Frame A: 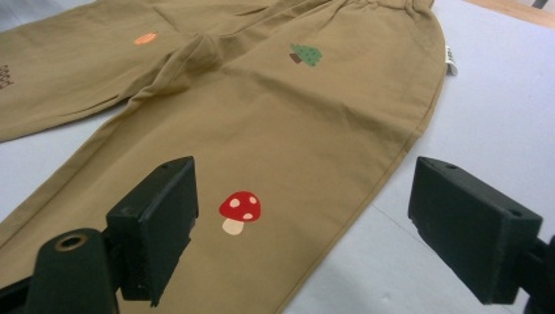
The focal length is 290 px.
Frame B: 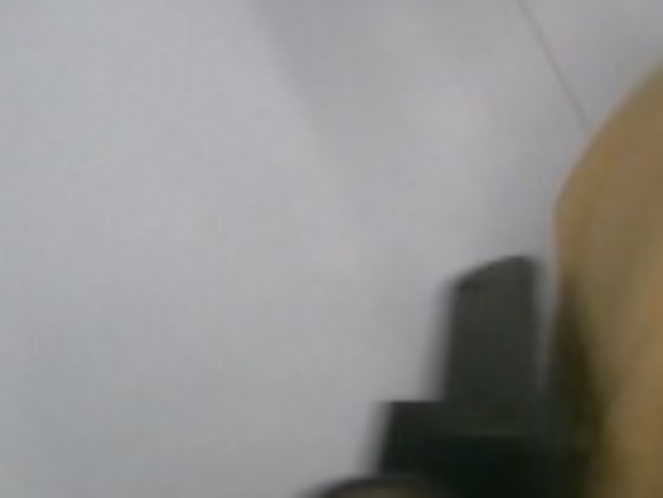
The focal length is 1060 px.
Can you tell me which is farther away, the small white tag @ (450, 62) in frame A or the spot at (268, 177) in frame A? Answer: the small white tag @ (450, 62) in frame A
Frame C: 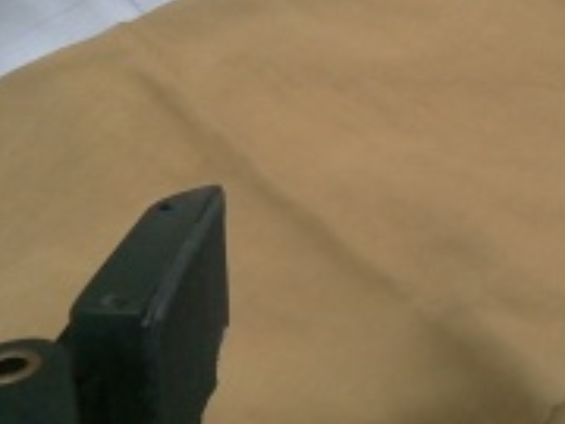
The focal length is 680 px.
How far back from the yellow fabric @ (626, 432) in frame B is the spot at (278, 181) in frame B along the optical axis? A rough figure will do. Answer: 70 millimetres
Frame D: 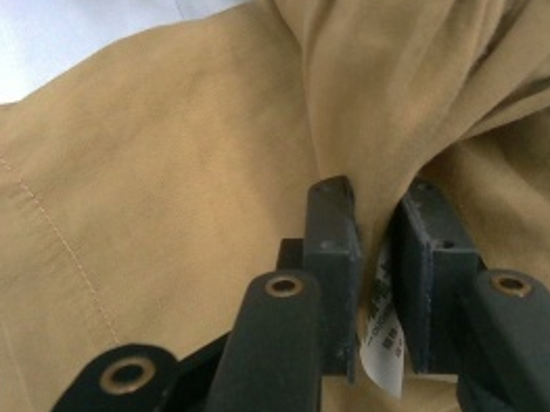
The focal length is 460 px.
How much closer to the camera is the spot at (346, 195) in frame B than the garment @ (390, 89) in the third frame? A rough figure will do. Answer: 39 millimetres
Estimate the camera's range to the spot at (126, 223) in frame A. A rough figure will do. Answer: 64 millimetres
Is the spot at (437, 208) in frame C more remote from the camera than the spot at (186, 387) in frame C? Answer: yes
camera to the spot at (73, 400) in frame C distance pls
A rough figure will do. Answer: 63 millimetres
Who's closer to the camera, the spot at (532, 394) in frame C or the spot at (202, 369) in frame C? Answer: the spot at (202, 369) in frame C
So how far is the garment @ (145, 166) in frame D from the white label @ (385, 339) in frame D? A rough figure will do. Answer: 98 millimetres
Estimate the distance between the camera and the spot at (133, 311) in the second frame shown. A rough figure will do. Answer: 150 millimetres
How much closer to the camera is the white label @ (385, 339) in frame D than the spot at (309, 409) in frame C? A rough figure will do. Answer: 60 millimetres
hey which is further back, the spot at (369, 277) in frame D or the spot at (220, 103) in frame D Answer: the spot at (220, 103) in frame D
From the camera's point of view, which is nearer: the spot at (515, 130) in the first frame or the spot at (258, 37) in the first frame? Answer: the spot at (515, 130) in the first frame
